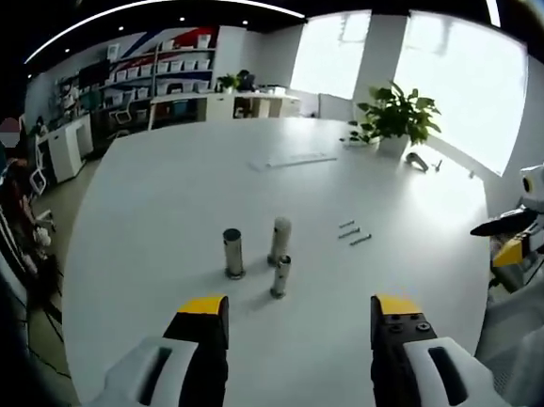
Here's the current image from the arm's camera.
Find the difference in distance from the camera, the spot at pixel (135, 130) versus the spot at pixel (352, 290). Report lengths in cm. Answer: 309.8
I'd like to know which is nearer the camera: the spot at pixel (408, 176) or the spot at pixel (208, 216). Answer: spot at pixel (208, 216)
How far is the spot at pixel (135, 130) from the spot at pixel (408, 176), in cm? Answer: 463.1
need distance the spot at pixel (352, 290) to the spot at pixel (299, 122)
Report lengths in cm. Answer: 100.1
Is the spot at pixel (197, 69) nearer to the camera than the spot at pixel (405, 106), or the other way round? Answer: spot at pixel (405, 106)
Find the distance between the spot at pixel (299, 122) and the camera. Report lengths in cm. Answer: 104.7
